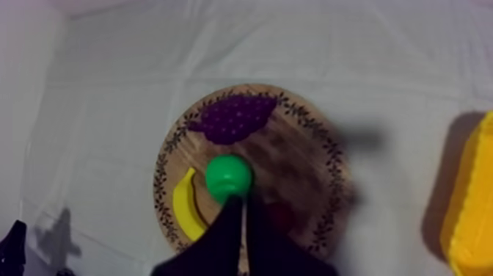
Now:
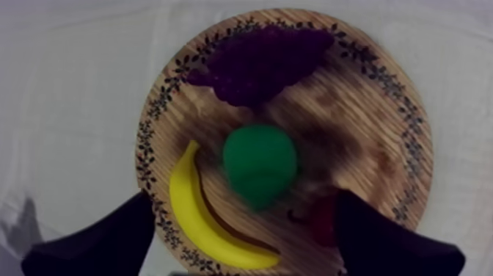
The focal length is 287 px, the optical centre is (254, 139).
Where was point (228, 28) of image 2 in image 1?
[217, 97]
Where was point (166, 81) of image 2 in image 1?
[177, 129]
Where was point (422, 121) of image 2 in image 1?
[341, 153]
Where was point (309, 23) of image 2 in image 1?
[266, 93]
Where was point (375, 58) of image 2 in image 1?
[308, 113]
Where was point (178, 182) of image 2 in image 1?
[179, 192]
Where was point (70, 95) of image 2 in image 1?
[111, 134]
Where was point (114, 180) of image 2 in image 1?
[136, 194]
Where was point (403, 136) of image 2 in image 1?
[327, 164]
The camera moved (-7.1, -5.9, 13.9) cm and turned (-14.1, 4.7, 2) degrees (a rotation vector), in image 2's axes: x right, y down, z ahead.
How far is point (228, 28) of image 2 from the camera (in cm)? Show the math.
Same point in image 1: (217, 97)
Lens distortion: too large to triangulate
Depth by eye ≈ 26.6 cm
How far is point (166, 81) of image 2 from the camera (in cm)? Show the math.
Same point in image 1: (177, 129)
Lens distortion: too large to triangulate
Depth by eye ≈ 28.3 cm
